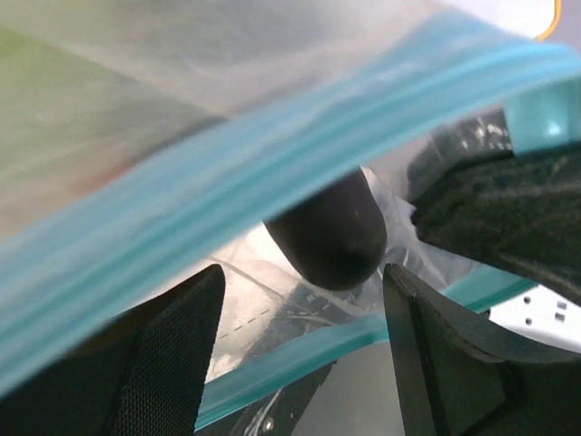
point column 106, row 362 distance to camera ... 69 mm
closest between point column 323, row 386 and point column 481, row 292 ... Point column 481, row 292
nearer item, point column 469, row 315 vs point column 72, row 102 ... Point column 469, row 315
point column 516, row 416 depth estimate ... 54 mm
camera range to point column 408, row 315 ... 107 mm
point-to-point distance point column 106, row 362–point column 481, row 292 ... 309 mm
